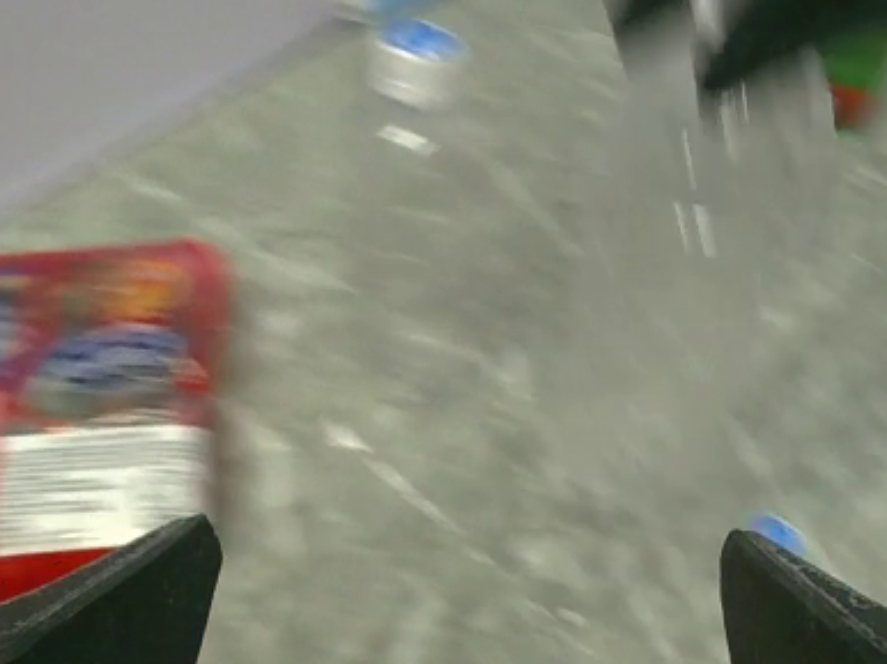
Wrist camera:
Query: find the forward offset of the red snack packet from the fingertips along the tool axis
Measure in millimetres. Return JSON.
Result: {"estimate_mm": 207}
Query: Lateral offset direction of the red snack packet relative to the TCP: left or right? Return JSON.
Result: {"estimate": "left"}
